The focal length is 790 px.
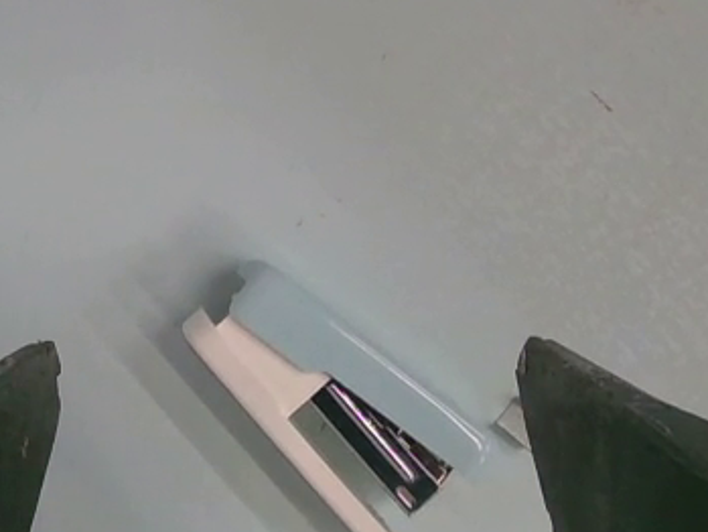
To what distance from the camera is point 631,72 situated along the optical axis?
0.286 m

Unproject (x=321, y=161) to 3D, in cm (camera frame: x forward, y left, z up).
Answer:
(27.1, 1.2, 3.6)

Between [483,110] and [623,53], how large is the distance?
0.055 metres

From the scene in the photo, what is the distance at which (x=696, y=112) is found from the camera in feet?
0.950

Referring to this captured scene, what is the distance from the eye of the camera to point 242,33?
0.873 ft

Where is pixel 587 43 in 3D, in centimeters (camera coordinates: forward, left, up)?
(28.3, -8.2, 7.9)

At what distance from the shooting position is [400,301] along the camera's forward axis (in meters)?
0.276

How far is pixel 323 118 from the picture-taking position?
0.271 meters

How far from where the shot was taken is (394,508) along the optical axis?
279 mm

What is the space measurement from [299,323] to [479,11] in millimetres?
127

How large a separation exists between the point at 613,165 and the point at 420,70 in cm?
7.7

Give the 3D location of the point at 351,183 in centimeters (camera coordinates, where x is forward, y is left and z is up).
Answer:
(27.3, 0.1, 2.8)

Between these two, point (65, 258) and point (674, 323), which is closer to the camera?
point (65, 258)

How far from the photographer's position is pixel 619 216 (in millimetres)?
287

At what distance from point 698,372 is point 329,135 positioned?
0.159m

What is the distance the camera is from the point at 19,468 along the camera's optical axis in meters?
0.121

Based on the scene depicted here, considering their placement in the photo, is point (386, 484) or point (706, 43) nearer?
point (386, 484)

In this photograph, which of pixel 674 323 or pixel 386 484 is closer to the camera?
pixel 386 484

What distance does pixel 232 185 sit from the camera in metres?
0.267

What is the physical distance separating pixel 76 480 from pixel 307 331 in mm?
98

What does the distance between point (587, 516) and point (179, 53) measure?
0.673 feet
